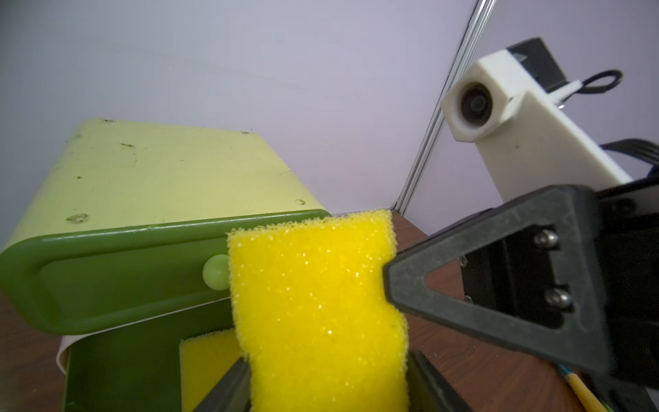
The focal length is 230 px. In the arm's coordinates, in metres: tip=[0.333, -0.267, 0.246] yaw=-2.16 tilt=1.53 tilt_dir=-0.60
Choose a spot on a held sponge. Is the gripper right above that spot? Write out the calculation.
Held sponge: at (320, 303)
Where the gripper would land: (329, 352)
Error right in the image ≈ -0.009 m
Error up in the image ≈ -0.004 m
Image right, in the arm's axes = (cos(yaw), sin(yaw)) = (cos(-2.16), sin(-2.16)) = (-0.556, -0.831)
Image up, in the arm's axes = (-sin(yaw), cos(yaw)) = (0.831, -0.556)
Move = error right × image right + error up × image up = -0.009 × (-0.556, -0.831) + (-0.004) × (0.831, -0.556) = (0.002, 0.010) m
New position = tip + move = (0.333, -0.267) + (0.002, 0.010) = (0.335, -0.257) m
Distance to move = √(0.002² + 0.010²) = 0.010 m
Lined up (within 0.02 m)? 0.010 < 0.02, so yes
